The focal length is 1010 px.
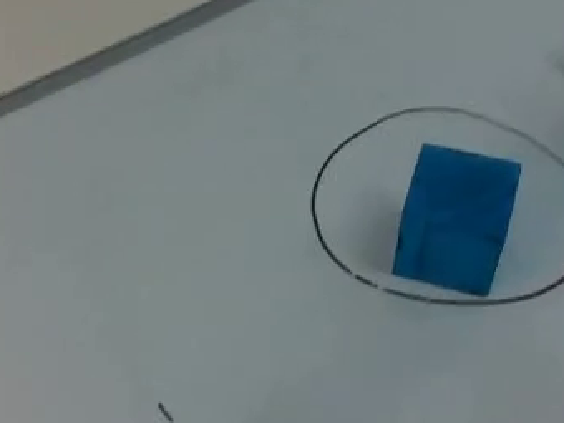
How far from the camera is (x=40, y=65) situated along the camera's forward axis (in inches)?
24.39

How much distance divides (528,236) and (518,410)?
0.107 m

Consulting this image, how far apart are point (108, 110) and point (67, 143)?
3.4cm

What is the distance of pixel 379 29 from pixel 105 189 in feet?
0.682

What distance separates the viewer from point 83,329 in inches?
19.13

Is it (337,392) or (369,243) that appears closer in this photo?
(337,392)

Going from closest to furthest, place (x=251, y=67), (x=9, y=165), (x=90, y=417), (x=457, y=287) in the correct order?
(x=90, y=417) → (x=457, y=287) → (x=9, y=165) → (x=251, y=67)

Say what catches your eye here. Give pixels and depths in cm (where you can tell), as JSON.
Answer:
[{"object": "whiteboard", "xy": [73, 306], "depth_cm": 49.5}, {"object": "drawn black ring", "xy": [316, 199]}]

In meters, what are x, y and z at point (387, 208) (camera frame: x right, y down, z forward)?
(0.056, -0.002, 0.540)

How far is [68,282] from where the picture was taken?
505 mm

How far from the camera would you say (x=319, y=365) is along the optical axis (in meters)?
0.471

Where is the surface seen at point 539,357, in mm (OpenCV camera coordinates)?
(121, 69, 476)

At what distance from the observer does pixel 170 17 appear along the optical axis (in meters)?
0.653

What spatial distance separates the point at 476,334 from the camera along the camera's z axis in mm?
484

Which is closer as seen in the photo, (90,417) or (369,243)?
(90,417)

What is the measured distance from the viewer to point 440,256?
0.490 m

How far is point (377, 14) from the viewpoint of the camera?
0.652 m

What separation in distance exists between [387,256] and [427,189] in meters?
0.054
